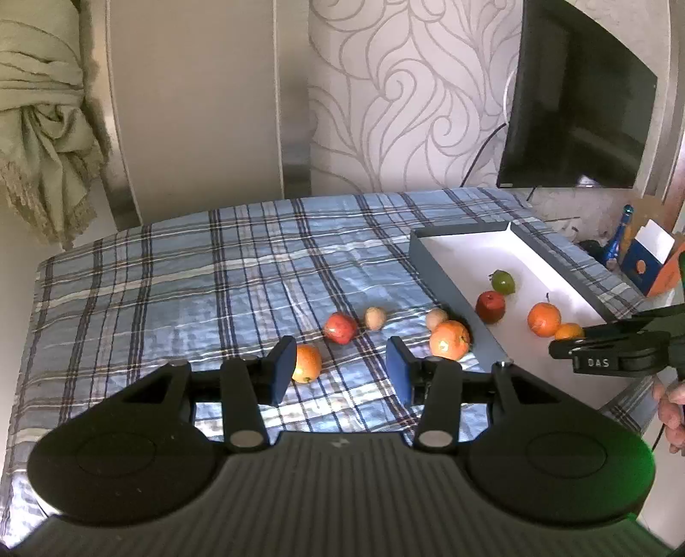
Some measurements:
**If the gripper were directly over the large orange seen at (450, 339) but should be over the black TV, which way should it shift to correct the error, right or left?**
right

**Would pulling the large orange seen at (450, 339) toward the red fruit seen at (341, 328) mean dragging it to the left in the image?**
yes

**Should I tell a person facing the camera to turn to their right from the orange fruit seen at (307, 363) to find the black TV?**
no

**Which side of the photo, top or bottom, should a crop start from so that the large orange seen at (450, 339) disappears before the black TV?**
bottom

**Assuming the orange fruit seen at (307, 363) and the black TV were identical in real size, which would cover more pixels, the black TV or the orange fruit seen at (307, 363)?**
the orange fruit

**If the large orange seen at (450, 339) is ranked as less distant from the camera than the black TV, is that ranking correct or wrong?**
correct

